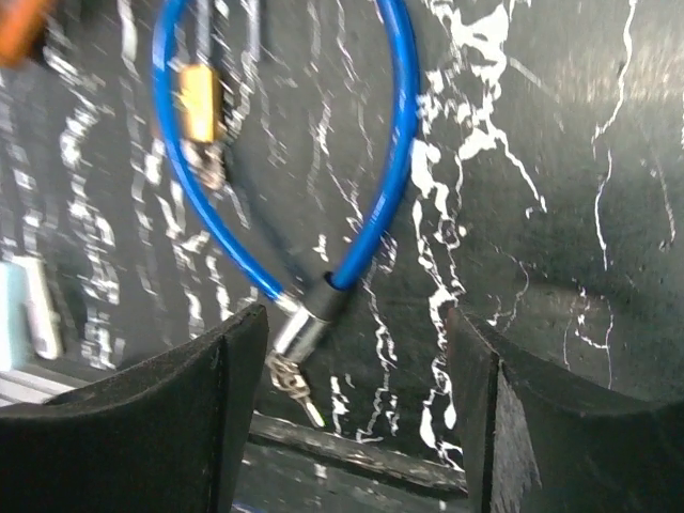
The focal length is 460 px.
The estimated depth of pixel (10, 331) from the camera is 46.0 cm.
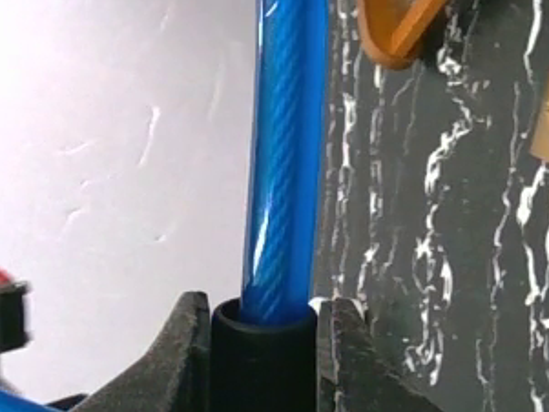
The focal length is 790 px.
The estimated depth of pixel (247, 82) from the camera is 77.0 cm.
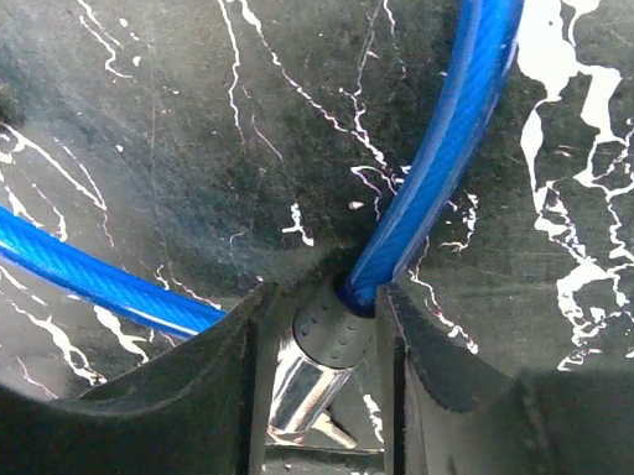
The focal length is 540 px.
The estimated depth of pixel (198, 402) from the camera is 7.3 cm.
